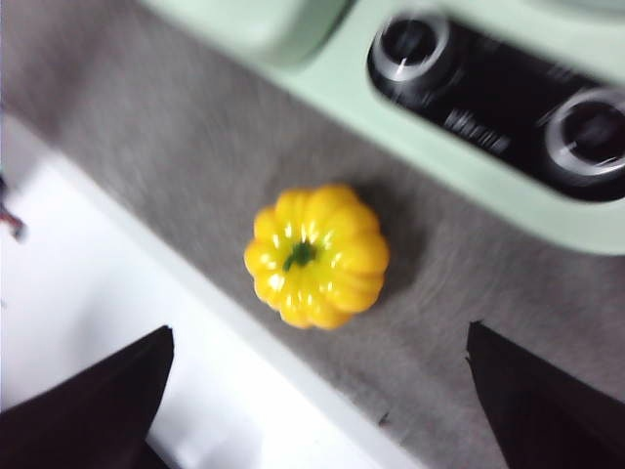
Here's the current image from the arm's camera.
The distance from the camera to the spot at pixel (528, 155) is 19.2 cm.
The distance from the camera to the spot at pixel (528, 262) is 24.0 cm.
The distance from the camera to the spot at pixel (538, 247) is 23.9 cm.
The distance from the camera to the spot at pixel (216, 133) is 32.7 cm.
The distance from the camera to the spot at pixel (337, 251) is 23.3 cm.
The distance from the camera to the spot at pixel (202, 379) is 31.7 cm.
